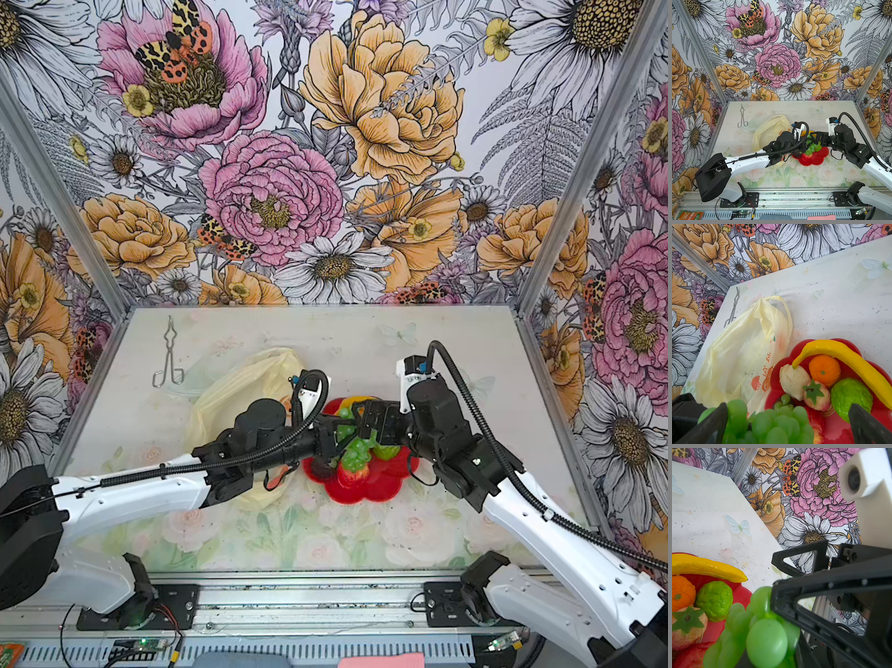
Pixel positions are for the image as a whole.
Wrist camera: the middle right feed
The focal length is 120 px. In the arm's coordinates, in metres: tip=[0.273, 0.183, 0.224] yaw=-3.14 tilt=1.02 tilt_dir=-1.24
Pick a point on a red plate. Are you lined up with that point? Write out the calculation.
Red plate: at (837, 433)
Spot straight below the gripper: (834, 409)
Gap right in the picture ≈ -0.001 m
Gap up in the picture ≈ -0.041 m
Picture right, in the arm's axes = (cos(yaw), sin(yaw)) = (cos(-3.14), sin(-3.14)) = (-1.000, -0.002)
Picture up, in the arm's axes = (-sin(yaw), cos(yaw)) = (0.002, -1.000)
Move = gap right × picture right + gap up × picture up = -0.001 × (-1.000, -0.002) + (-0.041) × (0.002, -1.000) = (0.001, 0.041) m
New position = tip + move = (0.273, 0.183) + (0.001, 0.041) = (0.274, 0.224) m
Distance to move = √(0.001² + 0.041²) = 0.041 m
Lined up (within 0.02 m)? 0.041 ≥ 0.02, so no
